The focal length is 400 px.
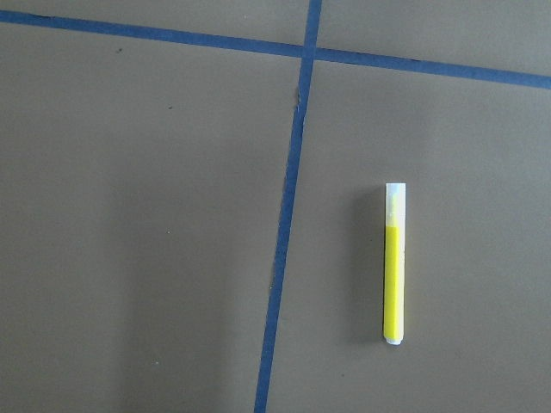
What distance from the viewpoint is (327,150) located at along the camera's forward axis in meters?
0.337

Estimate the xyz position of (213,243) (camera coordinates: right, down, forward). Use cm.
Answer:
(-5.4, 3.2, 34.1)

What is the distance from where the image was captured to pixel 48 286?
34.5cm

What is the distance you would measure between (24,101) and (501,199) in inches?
16.34

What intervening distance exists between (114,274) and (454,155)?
307mm

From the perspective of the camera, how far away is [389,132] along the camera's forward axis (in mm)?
335

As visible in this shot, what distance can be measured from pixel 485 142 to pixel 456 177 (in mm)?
38

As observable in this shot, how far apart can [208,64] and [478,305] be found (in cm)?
30.6

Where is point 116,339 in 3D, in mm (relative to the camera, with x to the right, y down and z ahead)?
(-139, 117, 345)

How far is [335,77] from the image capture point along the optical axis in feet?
1.098

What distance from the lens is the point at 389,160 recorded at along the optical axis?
33.5 cm

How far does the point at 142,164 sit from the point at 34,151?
0.094 m

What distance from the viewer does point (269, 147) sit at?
338mm

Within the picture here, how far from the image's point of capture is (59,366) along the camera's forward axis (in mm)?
347

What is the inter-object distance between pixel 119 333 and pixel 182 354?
5.8 cm

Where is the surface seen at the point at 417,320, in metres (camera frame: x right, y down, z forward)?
(0.120, 0.098, 0.339)

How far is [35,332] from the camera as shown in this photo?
0.347 m

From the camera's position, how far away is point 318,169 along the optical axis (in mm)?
337
